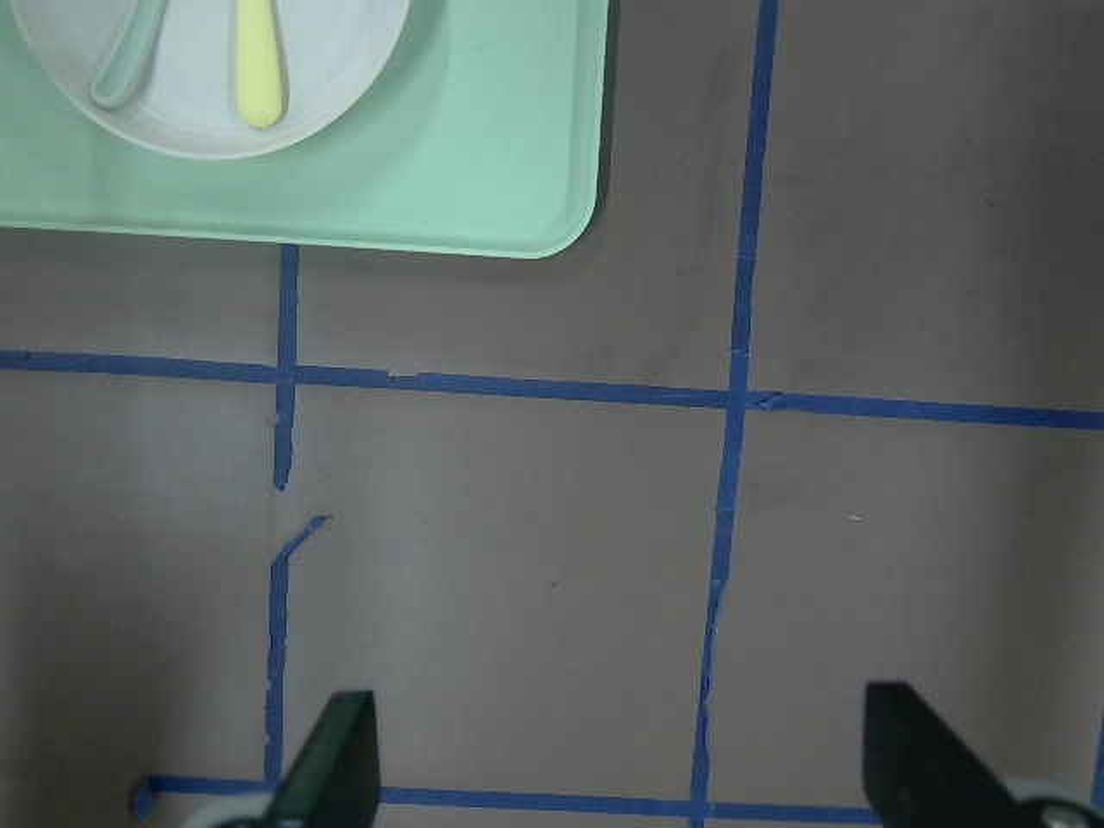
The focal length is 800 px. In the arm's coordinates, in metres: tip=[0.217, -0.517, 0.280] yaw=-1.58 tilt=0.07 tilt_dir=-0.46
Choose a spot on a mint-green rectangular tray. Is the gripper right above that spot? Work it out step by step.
Mint-green rectangular tray: at (466, 154)
Where the gripper would land: (567, 502)
Gap right in the image ≈ -0.049 m
Gap up in the image ≈ 0.184 m
Image right, in the arm's axes = (cos(yaw), sin(yaw)) = (cos(-1.58), sin(-1.58)) = (-0.009, -1.000)
Image up, in the arm's axes = (-sin(yaw), cos(yaw)) = (1.000, -0.009)
Move = gap right · image right + gap up · image up = -0.049 · (-0.009, -1.000) + 0.184 · (1.000, -0.009) = (0.184, 0.047) m
Target = tip + move = (0.217, -0.517) + (0.184, 0.047) = (0.401, -0.470) m
Distance to move = √(0.184² + 0.047²) = 0.190 m
Lined up (within 0.02 m)? 0.190 ≥ 0.02, so no
